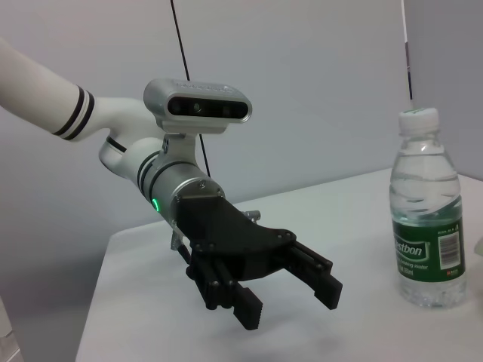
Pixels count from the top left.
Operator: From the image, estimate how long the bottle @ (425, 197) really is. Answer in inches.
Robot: 7.0 inches
